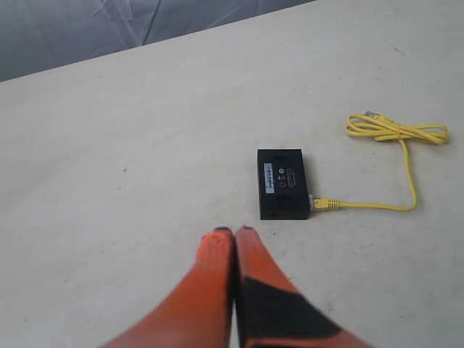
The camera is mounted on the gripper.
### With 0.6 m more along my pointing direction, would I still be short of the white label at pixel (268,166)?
No

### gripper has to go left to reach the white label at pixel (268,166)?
No

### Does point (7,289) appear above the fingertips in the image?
No

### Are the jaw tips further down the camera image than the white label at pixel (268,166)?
Yes

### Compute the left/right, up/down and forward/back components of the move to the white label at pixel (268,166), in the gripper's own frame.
Right by 0.042 m, down by 0.084 m and forward by 0.287 m

